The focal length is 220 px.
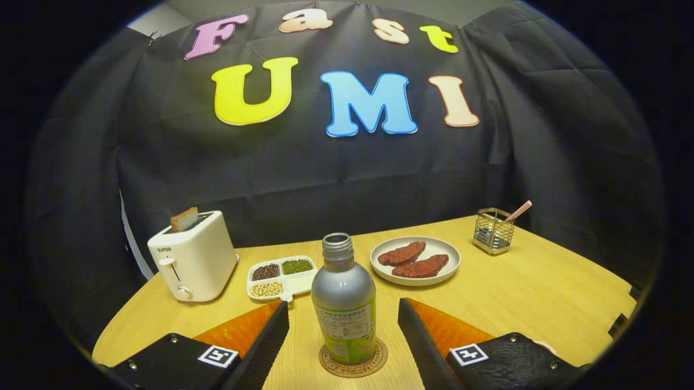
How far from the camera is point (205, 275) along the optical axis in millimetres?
301

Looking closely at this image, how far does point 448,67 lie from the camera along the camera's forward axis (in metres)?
0.75

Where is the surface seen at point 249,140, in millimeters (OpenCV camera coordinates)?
(-299, -201, 620)

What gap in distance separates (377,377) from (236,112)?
2.646 ft

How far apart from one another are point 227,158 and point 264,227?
28.1cm

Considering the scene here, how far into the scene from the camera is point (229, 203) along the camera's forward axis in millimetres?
624

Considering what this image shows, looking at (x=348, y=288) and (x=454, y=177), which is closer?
(x=348, y=288)

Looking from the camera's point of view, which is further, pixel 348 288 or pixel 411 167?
pixel 411 167

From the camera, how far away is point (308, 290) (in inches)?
14.03

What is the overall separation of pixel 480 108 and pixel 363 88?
0.55 m

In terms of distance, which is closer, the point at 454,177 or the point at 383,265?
the point at 383,265

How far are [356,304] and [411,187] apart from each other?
0.66 metres

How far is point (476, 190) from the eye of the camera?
835 mm

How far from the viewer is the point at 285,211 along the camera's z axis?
66.6 cm

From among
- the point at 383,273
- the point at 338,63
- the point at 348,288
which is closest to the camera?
the point at 348,288

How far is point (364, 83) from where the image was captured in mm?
697

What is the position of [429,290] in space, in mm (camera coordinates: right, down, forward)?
(150, 192, 335)

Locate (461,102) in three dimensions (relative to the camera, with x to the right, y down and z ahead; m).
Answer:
(0.487, -0.476, 0.775)

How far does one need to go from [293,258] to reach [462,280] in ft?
1.23

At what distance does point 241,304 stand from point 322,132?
23.10 inches

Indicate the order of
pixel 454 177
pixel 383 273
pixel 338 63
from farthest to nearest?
pixel 454 177 → pixel 338 63 → pixel 383 273

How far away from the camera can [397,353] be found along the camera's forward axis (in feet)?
0.66

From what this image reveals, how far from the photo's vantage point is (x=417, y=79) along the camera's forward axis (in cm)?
73.4
